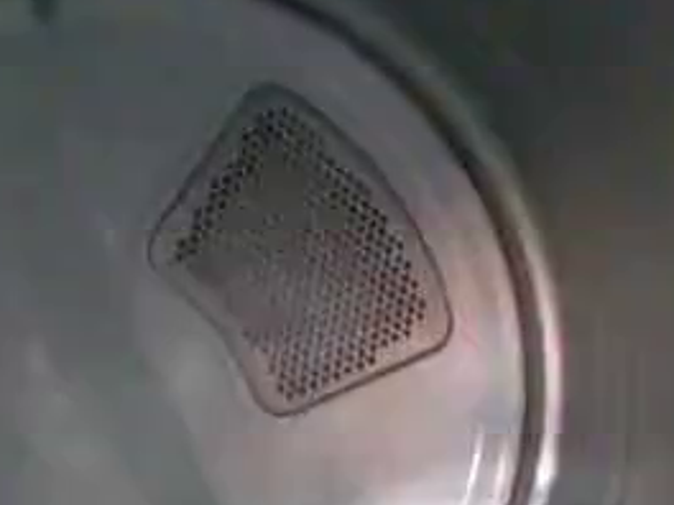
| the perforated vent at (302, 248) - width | 15.9 cm |
